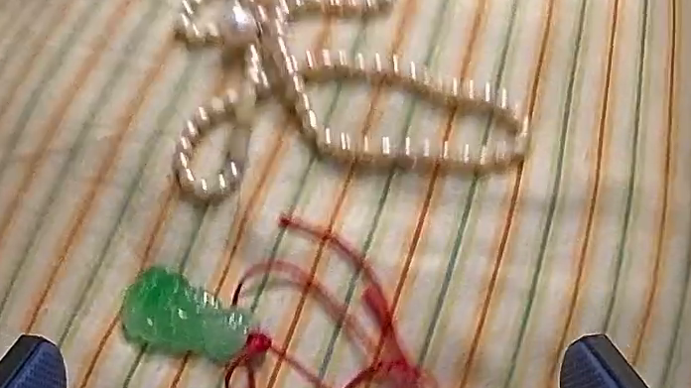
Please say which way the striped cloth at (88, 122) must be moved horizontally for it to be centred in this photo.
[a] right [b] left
a
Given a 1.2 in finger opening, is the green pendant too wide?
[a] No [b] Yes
a
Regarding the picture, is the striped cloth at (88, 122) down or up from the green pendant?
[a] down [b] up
b
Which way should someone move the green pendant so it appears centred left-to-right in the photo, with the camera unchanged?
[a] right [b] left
a
